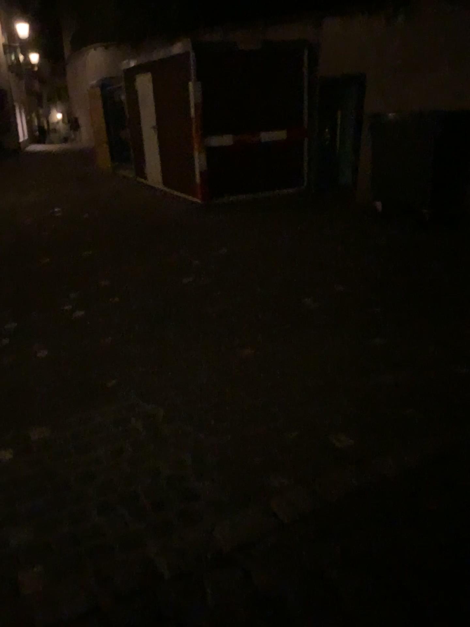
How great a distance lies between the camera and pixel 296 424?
2.65 m

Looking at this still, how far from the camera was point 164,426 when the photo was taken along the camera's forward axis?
2674mm

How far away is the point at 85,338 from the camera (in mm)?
3873

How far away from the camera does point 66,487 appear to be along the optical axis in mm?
2244

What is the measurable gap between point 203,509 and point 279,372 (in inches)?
48.2

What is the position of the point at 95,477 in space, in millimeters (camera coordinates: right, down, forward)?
(-605, 747, 2301)

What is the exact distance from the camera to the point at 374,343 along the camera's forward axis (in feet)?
11.4

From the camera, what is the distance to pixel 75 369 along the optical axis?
3.36m

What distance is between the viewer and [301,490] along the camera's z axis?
2.18 meters

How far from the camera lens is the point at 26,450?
2500 mm

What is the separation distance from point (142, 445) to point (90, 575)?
0.76m

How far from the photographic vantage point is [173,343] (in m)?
3.68

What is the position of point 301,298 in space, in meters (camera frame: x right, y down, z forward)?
(0.56, -0.06, 4.37)

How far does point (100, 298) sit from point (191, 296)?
0.84m

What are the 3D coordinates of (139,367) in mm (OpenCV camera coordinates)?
(-598, 385, 3336)
